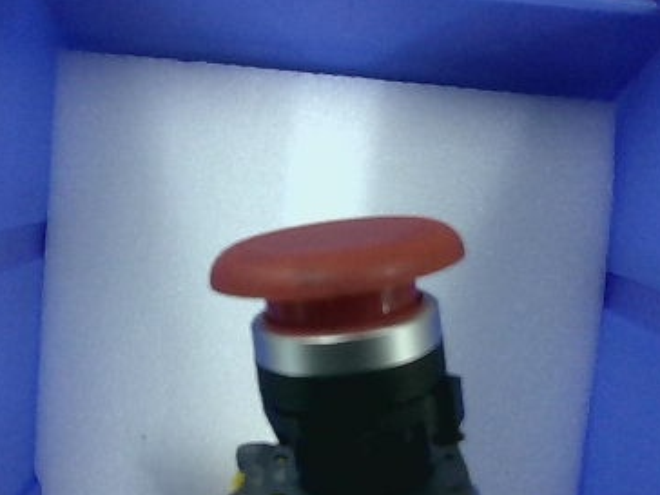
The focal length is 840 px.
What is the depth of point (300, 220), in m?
0.263
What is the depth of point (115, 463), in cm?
27.0
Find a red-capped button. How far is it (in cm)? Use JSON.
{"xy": [330, 276], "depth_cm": 13.1}
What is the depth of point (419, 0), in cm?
22.2
